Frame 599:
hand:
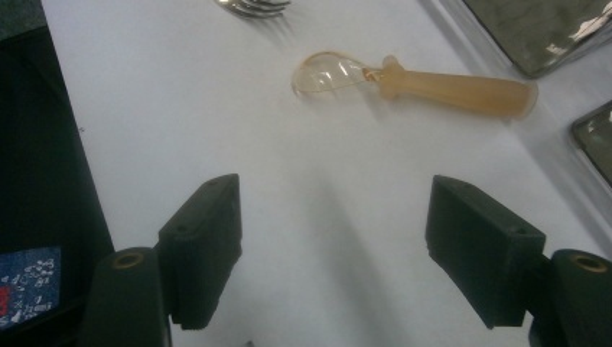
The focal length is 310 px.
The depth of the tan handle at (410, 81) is 0.166m.
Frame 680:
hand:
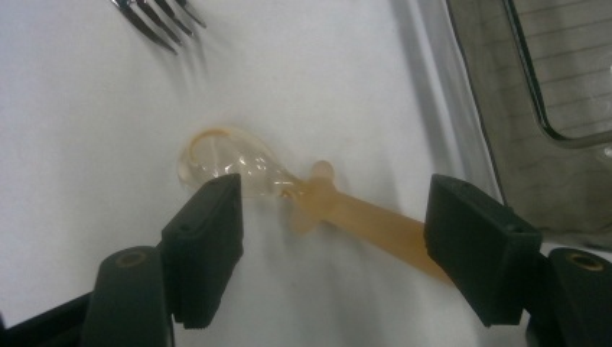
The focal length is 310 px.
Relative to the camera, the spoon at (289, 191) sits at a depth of 0.119m.
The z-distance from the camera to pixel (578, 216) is 0.091m.
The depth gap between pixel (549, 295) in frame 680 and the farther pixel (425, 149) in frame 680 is 0.065m.
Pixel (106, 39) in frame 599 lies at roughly 0.191m from the camera.
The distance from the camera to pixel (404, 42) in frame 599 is 0.188m.
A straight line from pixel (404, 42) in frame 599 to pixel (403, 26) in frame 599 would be 0.011m long.
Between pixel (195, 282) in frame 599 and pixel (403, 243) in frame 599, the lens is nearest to pixel (195, 282) in frame 599.
